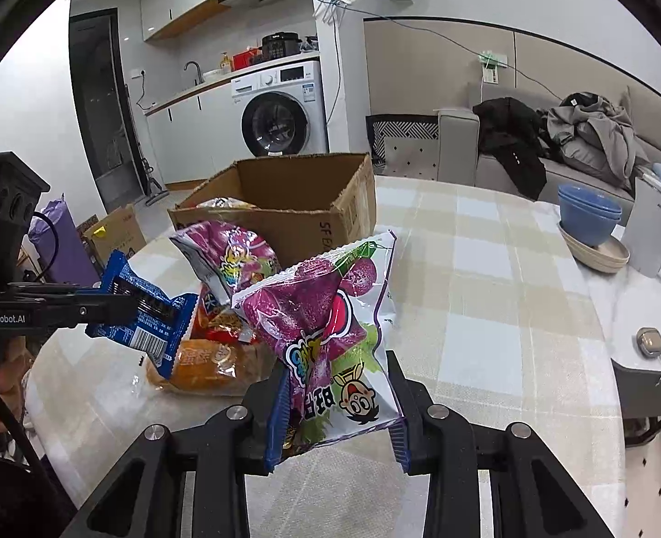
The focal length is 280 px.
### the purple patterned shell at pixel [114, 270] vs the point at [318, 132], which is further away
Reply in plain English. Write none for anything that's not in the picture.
none

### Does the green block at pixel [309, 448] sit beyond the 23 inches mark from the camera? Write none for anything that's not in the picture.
none

### So how far away from us is the sofa at pixel [505, 177] in this picture? Reply in plain English. Write none for anything that's not in the picture.
From the lens, the sofa at pixel [505, 177] is about 45.1 inches away.

### I need the actual distance from the point at [343, 340] to the blue packet at pixel [144, 312], not the on-screen one. Reply in plain English. Write none for anything that's not in the picture.
Between the point at [343, 340] and the blue packet at pixel [144, 312], the distance is 3.5 inches.

### What depth would a depth sensor at the camera report for the point at [325, 58]? Reply in plain English.
The point at [325, 58] is at a depth of 56.7 inches.

### Find a purple candy bag. Give the pixel, then the depth in inches. Write none for anything that's not in the picture.
[323, 340], 4.1 inches

### Point to the orange bun packet, then give the depth in inches. Write none for anything that's not in the picture.
[203, 363], 7.8 inches

